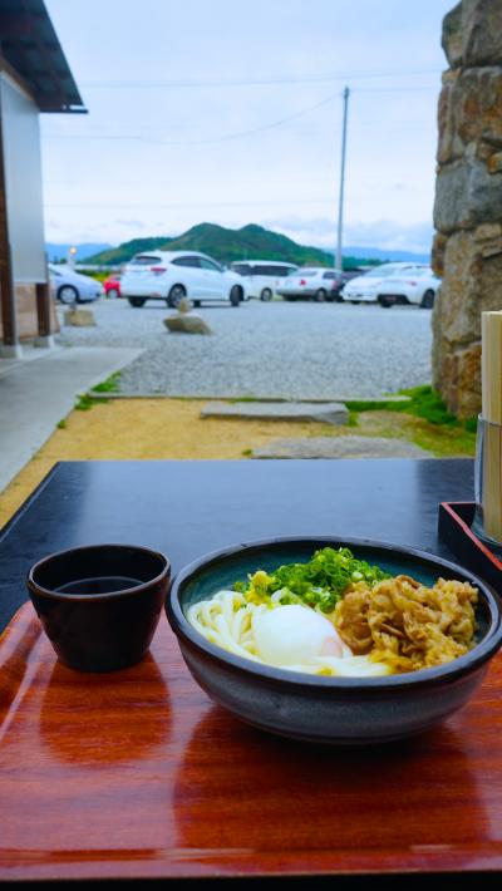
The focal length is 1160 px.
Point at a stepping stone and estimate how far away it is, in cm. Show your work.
Pixel: (340, 448)
Edges: (255, 448), (433, 456)
Apparent size = sqrt((433 - 255)**2 + (456 - 448)**2) = 178 px
True size ~ 65.0 cm
Depth = focal length * true size / apparent size = 1160 * 65.0 / 178 = 423.6 cm
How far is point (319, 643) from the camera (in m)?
1.515
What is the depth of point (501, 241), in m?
4.183
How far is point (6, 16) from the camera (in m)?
6.262
